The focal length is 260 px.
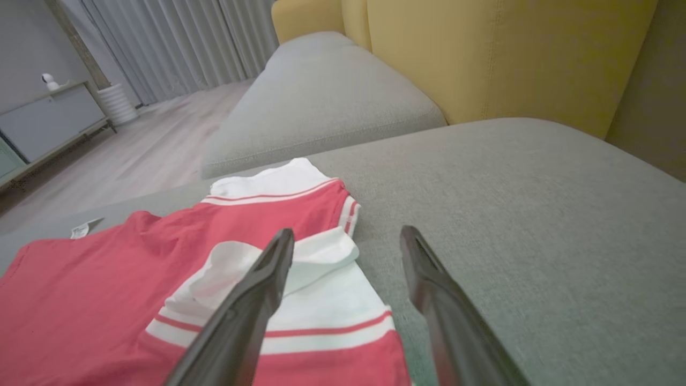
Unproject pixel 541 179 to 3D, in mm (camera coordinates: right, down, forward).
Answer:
(189, -33, 247)

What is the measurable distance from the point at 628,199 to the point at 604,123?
42.3cm

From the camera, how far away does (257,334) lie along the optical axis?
0.235 feet

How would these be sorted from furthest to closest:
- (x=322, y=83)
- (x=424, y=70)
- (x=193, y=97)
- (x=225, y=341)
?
(x=193, y=97) → (x=322, y=83) → (x=424, y=70) → (x=225, y=341)

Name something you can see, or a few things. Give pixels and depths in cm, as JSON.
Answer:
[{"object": "yellow backrest", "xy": [509, 53], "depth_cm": 41.5}]

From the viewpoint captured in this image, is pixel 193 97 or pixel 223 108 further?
pixel 193 97

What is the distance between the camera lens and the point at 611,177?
0.239m

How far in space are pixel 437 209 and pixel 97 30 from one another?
439.8 cm

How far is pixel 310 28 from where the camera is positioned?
231.6 centimetres

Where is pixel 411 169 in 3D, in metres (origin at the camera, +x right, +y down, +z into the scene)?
(0.076, -0.050, 0.293)

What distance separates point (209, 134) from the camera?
180.6 centimetres

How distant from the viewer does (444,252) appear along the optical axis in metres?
0.197

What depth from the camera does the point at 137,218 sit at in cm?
26.6

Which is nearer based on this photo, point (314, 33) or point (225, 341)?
point (225, 341)

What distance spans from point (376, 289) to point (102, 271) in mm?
258

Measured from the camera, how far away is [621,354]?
13.2 cm

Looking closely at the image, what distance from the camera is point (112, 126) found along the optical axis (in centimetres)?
244.5

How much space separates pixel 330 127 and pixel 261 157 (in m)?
0.153
